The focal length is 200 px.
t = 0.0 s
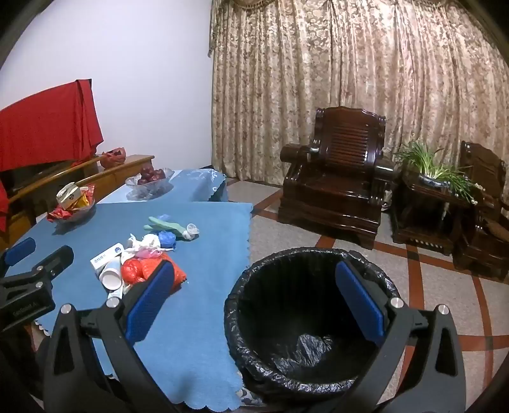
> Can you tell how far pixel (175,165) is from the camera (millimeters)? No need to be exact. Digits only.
2259
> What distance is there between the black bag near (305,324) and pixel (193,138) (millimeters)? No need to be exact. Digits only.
2506
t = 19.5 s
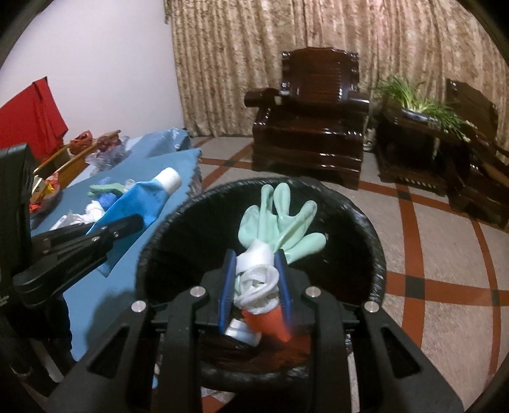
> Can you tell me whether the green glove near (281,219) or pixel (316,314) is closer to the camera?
pixel (316,314)
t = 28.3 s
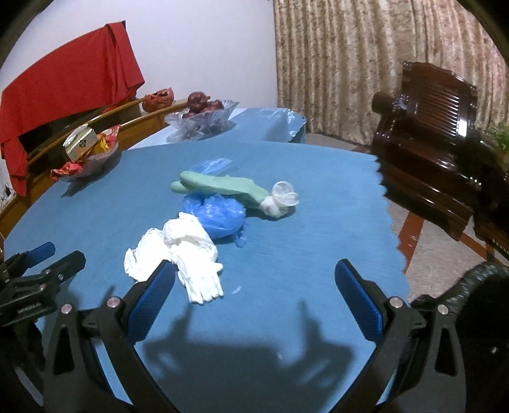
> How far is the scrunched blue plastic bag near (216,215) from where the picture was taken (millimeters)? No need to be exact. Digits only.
213
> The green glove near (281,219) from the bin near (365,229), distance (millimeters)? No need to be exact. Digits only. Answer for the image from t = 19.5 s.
165
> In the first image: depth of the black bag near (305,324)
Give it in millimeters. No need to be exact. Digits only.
472
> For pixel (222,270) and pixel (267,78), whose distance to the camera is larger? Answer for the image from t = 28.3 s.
pixel (267,78)
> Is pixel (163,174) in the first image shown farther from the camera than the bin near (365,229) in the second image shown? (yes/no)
Yes.
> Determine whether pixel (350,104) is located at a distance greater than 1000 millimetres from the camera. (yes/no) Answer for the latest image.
Yes.
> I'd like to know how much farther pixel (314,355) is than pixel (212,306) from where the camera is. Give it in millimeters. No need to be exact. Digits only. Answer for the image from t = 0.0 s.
70
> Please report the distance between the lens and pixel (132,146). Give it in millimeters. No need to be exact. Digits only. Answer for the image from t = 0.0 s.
1678
